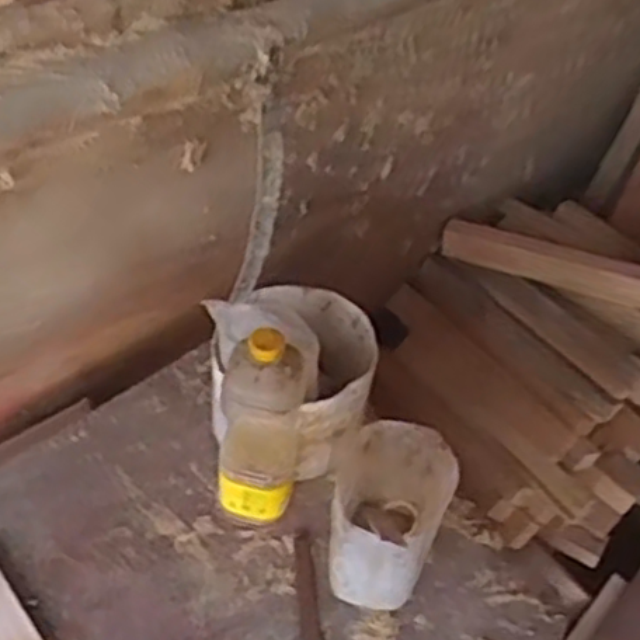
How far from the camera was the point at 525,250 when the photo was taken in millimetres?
1558

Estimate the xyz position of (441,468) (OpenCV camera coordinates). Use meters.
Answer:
(0.120, 0.147, 0.886)

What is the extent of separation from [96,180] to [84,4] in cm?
16.9

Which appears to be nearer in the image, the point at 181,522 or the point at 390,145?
the point at 181,522

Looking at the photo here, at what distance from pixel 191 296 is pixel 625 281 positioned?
74.3 centimetres

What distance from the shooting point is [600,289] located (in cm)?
152.0

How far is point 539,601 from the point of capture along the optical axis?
919 millimetres

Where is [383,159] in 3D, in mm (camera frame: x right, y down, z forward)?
(91, -228, 1317)

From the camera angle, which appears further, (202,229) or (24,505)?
(202,229)

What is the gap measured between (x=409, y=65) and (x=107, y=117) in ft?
1.78

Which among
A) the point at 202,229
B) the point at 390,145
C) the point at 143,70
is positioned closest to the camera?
the point at 143,70

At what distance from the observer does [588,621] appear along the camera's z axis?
1596 millimetres

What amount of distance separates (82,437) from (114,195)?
28.1 centimetres

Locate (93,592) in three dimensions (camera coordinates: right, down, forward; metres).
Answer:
(-0.227, 0.273, 0.880)

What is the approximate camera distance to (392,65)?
3.902 ft

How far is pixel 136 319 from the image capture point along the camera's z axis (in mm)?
1133

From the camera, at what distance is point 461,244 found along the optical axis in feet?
5.23

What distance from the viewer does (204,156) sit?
1017 millimetres

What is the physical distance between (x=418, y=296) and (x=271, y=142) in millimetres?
753

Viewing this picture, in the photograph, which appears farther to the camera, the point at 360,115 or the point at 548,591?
the point at 360,115

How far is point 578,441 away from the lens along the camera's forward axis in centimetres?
147.2

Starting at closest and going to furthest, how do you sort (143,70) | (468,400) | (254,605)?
(143,70) → (254,605) → (468,400)

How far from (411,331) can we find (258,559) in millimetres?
806
